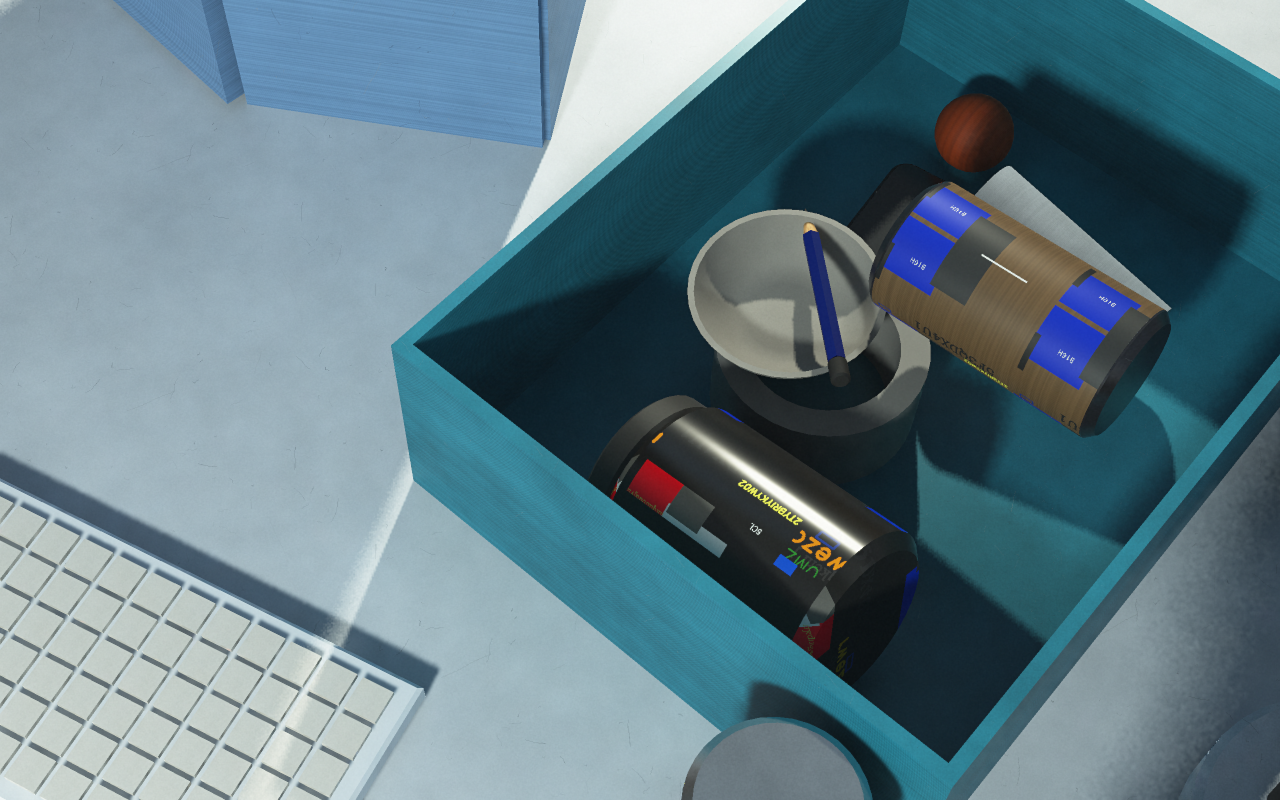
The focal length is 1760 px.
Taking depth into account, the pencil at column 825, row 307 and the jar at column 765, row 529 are 12.4 centimeters apart.
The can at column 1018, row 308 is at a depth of 76.1 centimeters.
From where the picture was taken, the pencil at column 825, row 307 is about 81.1 centimeters away.
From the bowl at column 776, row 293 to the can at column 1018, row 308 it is 14.1 centimeters.
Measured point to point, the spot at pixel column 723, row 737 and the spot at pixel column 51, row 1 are 62.6 centimeters apart.
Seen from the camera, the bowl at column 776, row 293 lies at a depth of 86.3 centimeters.
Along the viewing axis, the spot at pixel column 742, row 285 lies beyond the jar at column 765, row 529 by 12.4 centimeters.
